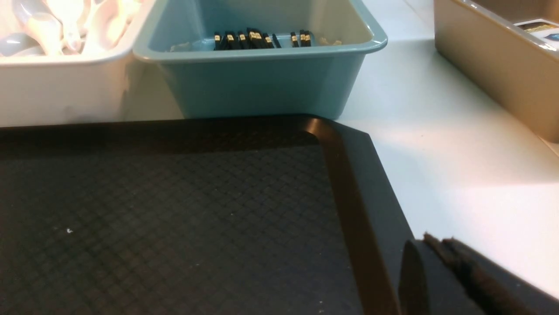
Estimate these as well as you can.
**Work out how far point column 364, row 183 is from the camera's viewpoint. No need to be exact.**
Judging by eye, point column 364, row 183 is 12 inches from the camera.

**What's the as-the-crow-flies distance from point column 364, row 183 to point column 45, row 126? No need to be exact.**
Measured in 3D, the distance from point column 364, row 183 to point column 45, row 126 is 12 inches.

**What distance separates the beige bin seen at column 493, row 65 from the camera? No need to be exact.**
The image puts the beige bin seen at column 493, row 65 at a depth of 17 inches.

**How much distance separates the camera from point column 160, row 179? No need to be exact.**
In camera coordinates, point column 160, row 179 has a depth of 14 inches.

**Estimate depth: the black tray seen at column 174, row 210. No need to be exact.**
The z-distance from the camera to the black tray seen at column 174, row 210 is 12 inches.

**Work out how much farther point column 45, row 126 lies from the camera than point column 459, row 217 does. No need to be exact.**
Depth-wise, point column 45, row 126 exceeds point column 459, row 217 by 3 inches.

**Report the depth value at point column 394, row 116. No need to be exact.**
The estimated depth of point column 394, row 116 from the camera is 17 inches.

